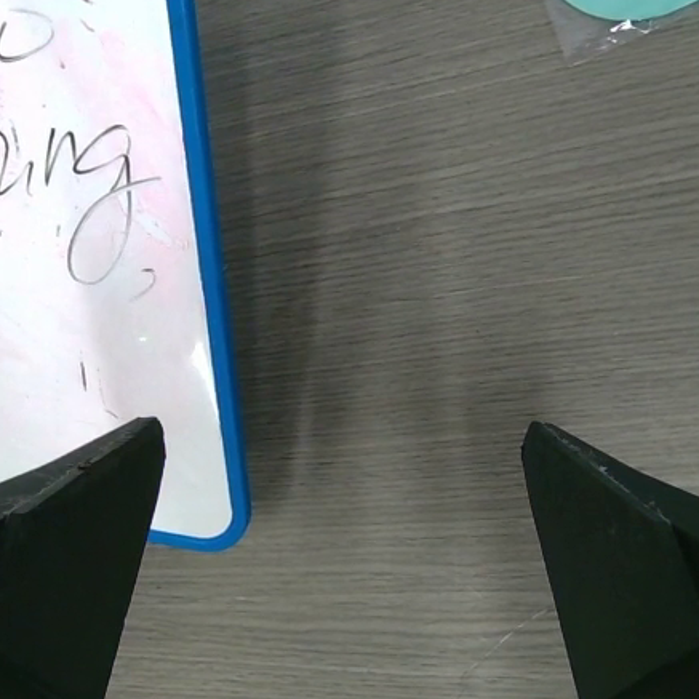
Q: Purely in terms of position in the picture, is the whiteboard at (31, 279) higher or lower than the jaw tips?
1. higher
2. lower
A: 1
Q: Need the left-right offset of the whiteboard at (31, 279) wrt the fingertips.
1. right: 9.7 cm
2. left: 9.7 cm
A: 2
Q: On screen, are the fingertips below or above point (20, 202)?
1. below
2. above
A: 1
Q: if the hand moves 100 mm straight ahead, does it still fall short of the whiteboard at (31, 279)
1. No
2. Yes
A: 1
